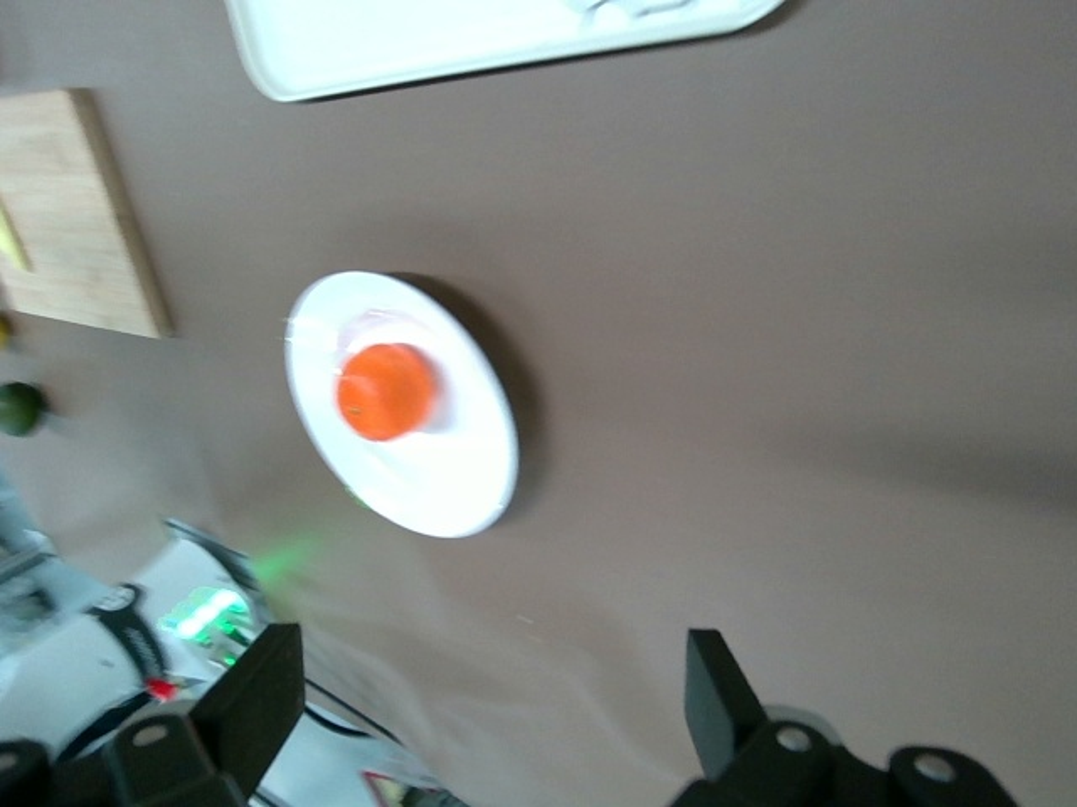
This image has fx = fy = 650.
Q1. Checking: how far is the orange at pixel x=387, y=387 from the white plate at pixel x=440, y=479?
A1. A string stretched from the orange at pixel x=387, y=387 to the white plate at pixel x=440, y=479 would measure 105 mm.

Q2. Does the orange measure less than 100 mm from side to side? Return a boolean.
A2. True

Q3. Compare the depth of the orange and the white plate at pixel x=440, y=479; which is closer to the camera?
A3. Depth-wise, of the orange and the white plate at pixel x=440, y=479, the nearer is the orange.

